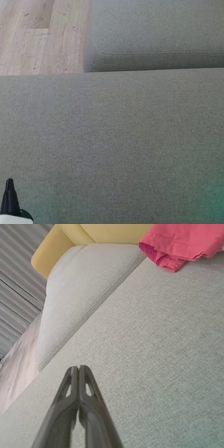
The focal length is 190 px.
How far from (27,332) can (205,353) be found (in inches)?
135.37

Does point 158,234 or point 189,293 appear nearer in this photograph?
point 189,293

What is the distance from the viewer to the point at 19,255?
3.137m

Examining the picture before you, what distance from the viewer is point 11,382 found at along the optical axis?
80.15 inches

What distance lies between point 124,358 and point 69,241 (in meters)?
2.615

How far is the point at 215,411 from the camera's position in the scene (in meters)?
0.146

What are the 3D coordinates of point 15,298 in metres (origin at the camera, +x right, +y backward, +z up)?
(-1.757, -3.363, 0.694)

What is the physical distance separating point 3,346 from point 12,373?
1.646m

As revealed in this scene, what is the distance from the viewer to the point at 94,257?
887mm

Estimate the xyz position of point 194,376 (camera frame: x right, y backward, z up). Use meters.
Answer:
(0.068, -0.170, -0.034)

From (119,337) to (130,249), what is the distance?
1.507 feet

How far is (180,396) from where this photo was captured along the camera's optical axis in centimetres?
16.7

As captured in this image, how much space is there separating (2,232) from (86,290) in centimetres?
319.8

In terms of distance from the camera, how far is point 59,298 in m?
0.874

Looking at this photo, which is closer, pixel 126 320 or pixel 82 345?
pixel 126 320

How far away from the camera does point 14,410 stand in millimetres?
400

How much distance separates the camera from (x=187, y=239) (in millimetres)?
272

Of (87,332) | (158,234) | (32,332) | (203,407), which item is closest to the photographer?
(203,407)

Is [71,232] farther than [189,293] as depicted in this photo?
Yes

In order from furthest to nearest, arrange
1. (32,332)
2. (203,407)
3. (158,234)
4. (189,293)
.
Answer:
(32,332) > (158,234) > (189,293) > (203,407)

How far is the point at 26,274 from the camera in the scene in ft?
10.748

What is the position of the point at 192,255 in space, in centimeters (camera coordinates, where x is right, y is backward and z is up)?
(9.3, -25.7, 9.4)

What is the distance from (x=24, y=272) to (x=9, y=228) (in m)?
0.671
